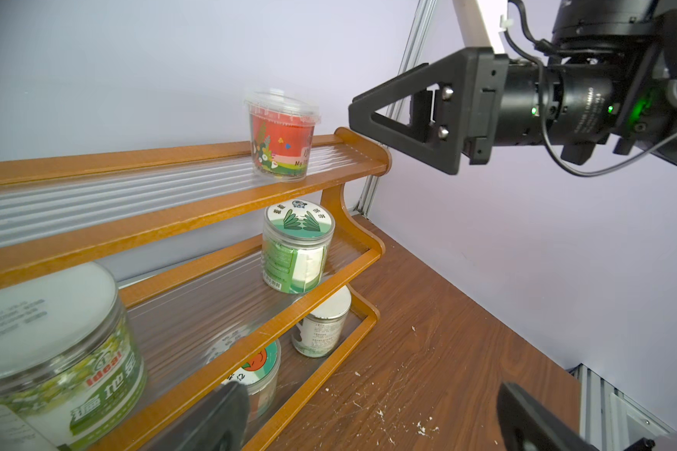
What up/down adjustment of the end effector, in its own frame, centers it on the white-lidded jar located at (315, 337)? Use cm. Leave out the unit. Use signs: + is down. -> 21.5
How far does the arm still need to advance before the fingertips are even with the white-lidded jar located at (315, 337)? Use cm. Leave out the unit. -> 22.6
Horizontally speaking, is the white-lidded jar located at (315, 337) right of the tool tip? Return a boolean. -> False
